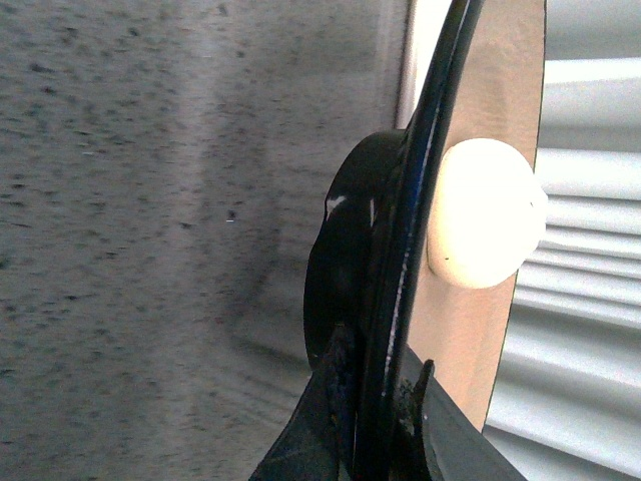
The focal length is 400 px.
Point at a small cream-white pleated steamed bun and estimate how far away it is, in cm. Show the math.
Location: (486, 224)
Endpoints: (473, 288), (504, 143)
Apparent size = sqrt((504 - 473)**2 + (288 - 143)**2) = 148 px
Actual size ~ 5.7 cm
Distance = focal length * actual size / apparent size = 400 * 5.7 / 148 = 15.4 cm
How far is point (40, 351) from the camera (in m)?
0.10
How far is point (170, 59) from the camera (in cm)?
12.0
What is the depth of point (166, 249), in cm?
12.9
